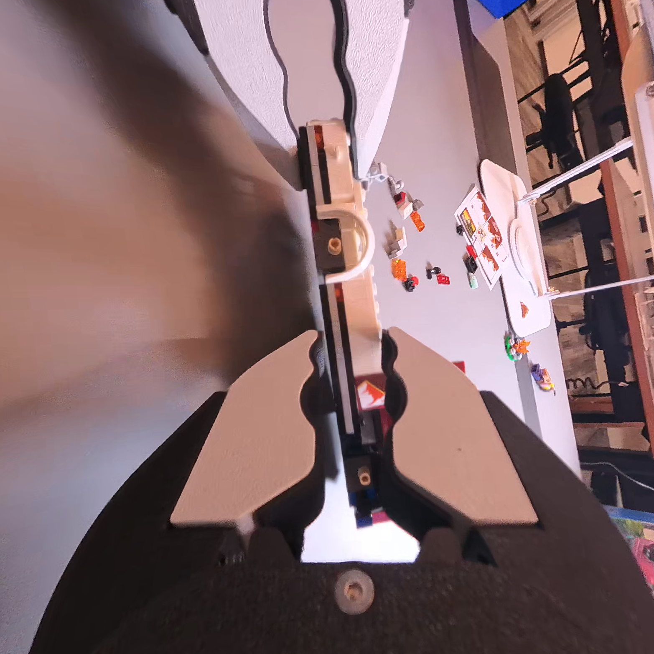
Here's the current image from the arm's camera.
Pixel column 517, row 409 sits 38 cm from the camera.
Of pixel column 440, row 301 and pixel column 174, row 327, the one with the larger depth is pixel column 440, row 301.
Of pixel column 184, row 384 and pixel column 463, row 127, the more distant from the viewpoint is pixel column 463, row 127.
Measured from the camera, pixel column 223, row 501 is 7 cm away.
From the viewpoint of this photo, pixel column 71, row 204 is 14 cm away.
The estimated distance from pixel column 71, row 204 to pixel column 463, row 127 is 41 cm.
